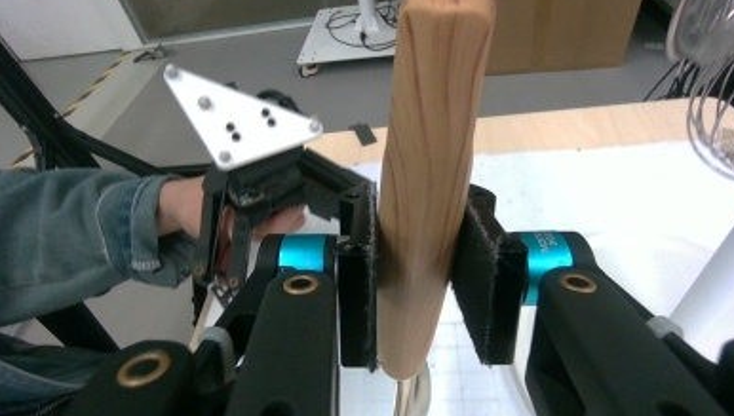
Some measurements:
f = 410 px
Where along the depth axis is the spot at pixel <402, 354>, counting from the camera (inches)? roughly 5.0 inches
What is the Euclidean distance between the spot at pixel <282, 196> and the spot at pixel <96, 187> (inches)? roughly 7.7 inches
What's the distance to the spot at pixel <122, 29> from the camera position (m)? roughly 2.500 metres
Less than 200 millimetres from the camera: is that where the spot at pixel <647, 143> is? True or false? false
